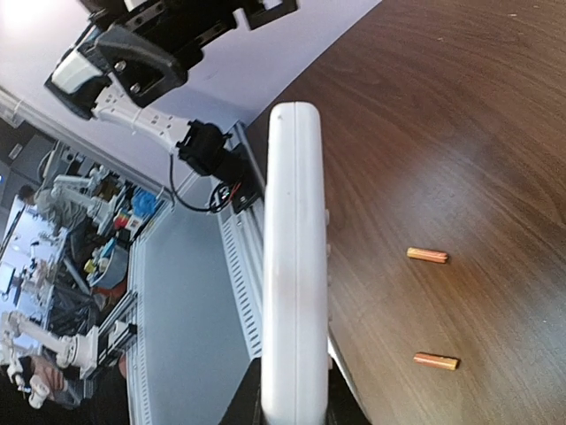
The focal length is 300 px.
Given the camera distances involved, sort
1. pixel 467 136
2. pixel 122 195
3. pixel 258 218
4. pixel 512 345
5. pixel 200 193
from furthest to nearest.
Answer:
pixel 122 195 → pixel 200 193 → pixel 258 218 → pixel 467 136 → pixel 512 345

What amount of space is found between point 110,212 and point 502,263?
1.424 meters

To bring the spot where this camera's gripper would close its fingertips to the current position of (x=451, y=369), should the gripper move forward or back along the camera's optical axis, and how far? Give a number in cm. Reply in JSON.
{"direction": "forward", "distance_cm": 13.3}

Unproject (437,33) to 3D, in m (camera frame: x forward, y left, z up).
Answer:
(0.421, -0.265, 0.313)

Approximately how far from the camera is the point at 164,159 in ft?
2.478

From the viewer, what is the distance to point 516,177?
25.4cm

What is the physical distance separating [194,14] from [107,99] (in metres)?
0.356

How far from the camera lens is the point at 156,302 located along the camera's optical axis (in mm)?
648

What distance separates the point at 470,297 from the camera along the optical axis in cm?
24.5

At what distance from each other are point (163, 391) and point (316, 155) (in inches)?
23.87

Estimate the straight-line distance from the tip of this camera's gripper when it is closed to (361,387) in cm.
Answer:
23.9

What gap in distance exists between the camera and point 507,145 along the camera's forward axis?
0.899 ft

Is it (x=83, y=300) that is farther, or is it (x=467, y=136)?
(x=83, y=300)

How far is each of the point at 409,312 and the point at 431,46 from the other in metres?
0.424

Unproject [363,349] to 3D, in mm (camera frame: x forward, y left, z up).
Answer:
(296, -82, -150)

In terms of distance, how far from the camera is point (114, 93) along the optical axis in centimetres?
45.6

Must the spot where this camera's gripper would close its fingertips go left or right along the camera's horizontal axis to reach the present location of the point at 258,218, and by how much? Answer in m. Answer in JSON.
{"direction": "left", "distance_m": 0.051}

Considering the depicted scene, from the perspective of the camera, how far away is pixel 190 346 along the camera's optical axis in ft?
1.609

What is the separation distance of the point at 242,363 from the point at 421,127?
1.362 feet

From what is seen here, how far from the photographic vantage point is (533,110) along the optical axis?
0.855ft

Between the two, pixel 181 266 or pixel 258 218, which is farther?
pixel 181 266

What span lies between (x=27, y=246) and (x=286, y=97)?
3.693m

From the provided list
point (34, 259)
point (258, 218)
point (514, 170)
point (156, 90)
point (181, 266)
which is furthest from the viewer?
point (34, 259)

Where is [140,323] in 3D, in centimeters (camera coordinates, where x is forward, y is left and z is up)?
(66.6, 37.5, -28.7)

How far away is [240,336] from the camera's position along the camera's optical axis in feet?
1.377

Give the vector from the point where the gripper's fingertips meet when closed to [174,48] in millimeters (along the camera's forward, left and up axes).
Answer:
(110, 90, 182)

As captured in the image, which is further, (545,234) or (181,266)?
(181,266)
